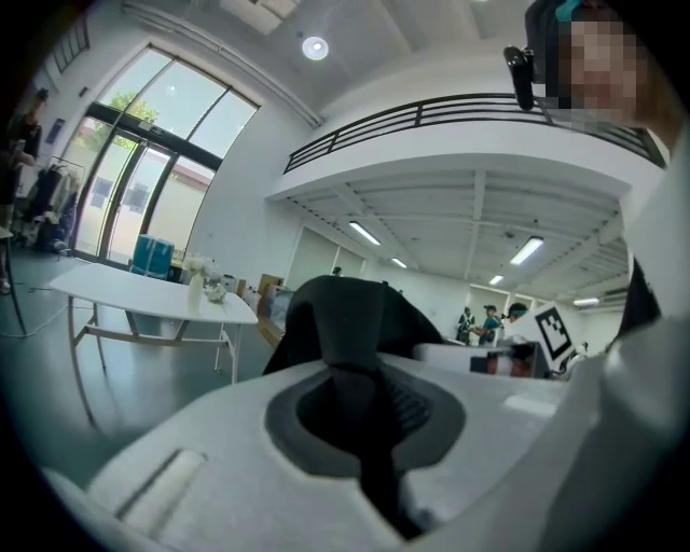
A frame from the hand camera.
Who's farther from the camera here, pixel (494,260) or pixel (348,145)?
Pixel (494,260)
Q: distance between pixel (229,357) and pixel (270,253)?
2.71 m
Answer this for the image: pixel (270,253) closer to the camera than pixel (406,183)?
No
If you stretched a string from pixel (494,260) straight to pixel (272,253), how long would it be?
5.38 m
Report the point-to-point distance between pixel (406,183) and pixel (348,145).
1.08 m
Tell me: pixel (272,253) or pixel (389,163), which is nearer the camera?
Pixel (389,163)
